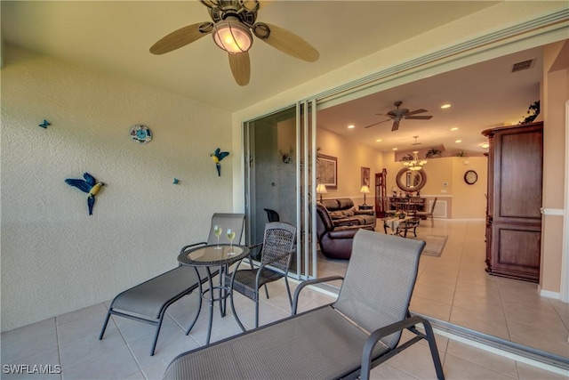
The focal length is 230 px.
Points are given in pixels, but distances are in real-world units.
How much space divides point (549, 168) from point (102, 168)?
5.04 m

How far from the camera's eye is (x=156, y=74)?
278 cm

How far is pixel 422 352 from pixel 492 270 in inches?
95.1

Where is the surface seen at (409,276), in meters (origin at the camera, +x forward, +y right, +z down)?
(1.39, 0.77, 0.53)

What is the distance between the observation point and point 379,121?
538cm

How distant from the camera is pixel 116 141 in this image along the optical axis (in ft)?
9.19

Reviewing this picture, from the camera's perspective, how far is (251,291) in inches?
79.9

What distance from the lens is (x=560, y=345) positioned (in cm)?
173

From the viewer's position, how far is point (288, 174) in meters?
3.28

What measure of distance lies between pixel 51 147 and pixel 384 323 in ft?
11.3

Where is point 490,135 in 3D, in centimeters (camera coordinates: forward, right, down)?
(336, 305, -80)

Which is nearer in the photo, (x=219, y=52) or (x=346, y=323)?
(x=346, y=323)

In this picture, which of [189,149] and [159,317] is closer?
[159,317]

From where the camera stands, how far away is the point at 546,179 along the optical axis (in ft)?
8.23

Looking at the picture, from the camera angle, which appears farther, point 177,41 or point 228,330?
point 228,330

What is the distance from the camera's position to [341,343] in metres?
1.37

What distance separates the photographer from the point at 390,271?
4.91 feet

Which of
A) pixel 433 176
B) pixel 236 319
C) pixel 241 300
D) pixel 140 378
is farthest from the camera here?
pixel 433 176

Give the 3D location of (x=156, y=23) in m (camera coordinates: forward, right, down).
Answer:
(1.93, -1.10, -1.42)

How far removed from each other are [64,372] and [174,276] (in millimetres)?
986

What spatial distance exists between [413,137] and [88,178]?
7.84 meters

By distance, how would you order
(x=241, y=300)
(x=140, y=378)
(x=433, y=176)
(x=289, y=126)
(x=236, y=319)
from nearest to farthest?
(x=140, y=378) < (x=236, y=319) < (x=241, y=300) < (x=289, y=126) < (x=433, y=176)

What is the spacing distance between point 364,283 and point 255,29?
1.91 metres
